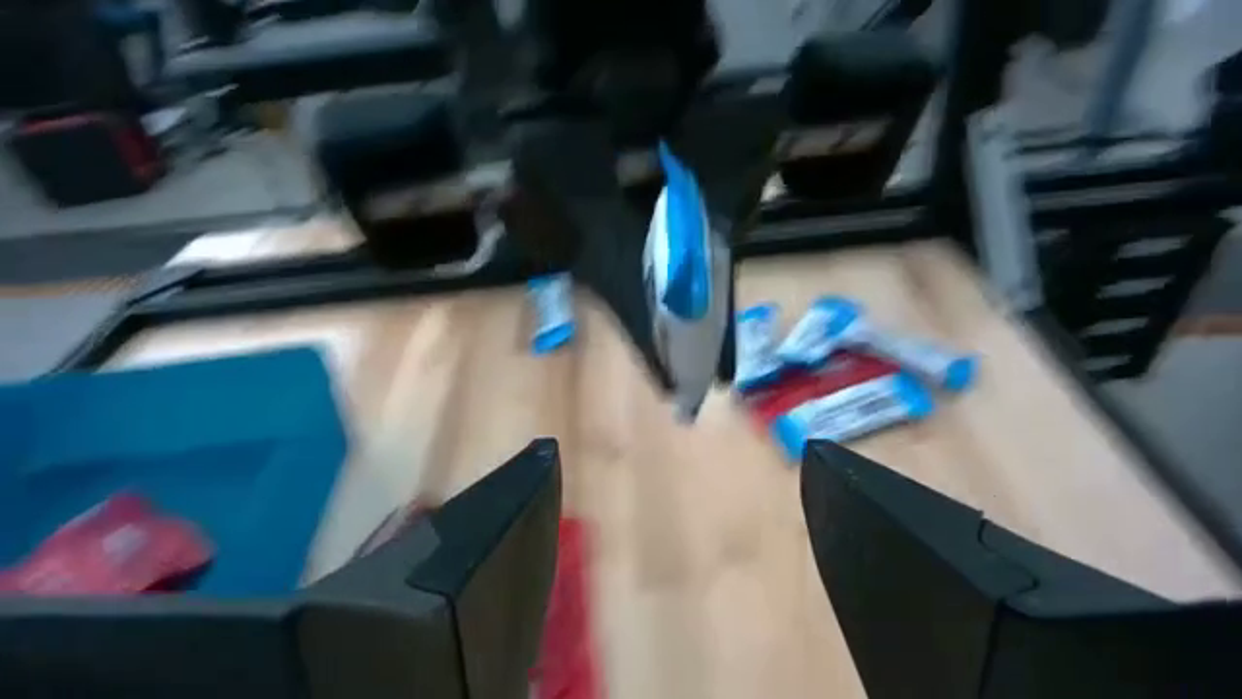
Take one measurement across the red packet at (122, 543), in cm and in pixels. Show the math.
Real span ≈ 10.0 cm
Edge pixels: (40, 546), (207, 541)
Apparent span = sqrt((207 - 40)^2 + (546 - 541)^2) = 167 px
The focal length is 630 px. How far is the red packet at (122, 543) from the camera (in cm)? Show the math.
Distance from the camera = focal length * real span / apparent span = 630 * 10.0 / 167 = 37.7 cm
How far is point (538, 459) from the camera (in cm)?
9.6
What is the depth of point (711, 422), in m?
0.396
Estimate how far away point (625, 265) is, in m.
0.168
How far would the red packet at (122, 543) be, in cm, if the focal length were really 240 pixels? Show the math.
Distance from the camera = focal length * real span / apparent span = 240 * 10.0 / 167 = 14.4 cm
